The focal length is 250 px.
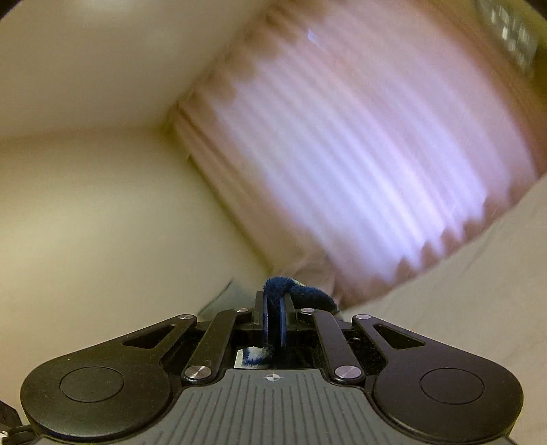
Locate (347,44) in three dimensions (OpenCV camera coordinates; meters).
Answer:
(0.494, -1.227, 1.187)

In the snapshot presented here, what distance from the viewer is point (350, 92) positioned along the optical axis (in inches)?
51.44

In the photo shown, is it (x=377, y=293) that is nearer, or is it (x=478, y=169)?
(x=478, y=169)

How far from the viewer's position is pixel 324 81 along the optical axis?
133.8 centimetres

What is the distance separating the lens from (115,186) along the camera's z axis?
1.265m

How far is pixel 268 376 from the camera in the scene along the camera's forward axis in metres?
0.059

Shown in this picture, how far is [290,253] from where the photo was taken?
1776mm

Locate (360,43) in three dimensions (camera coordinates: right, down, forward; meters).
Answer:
(0.567, -1.228, 1.154)

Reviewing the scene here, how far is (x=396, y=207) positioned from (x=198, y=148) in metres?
1.428

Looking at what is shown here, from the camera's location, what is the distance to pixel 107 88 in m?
1.080

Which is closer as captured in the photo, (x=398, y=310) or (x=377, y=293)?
(x=398, y=310)

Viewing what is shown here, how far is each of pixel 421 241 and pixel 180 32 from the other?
1.916 meters

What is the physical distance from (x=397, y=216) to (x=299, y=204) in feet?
2.046

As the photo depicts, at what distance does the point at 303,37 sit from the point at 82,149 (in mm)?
1547

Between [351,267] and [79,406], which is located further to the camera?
[351,267]

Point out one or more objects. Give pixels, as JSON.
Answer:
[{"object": "fleece garment", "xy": [301, 291]}]

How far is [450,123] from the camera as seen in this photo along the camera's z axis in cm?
111.7

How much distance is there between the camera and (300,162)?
1.554 metres
